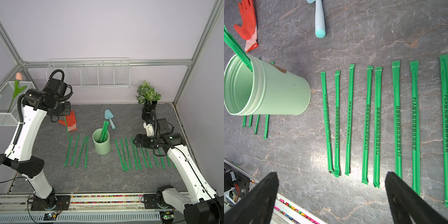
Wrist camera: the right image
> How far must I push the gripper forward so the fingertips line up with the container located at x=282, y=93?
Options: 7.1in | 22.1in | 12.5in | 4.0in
7.1in
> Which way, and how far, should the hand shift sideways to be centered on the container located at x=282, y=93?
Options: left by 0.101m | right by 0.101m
left by 0.101m
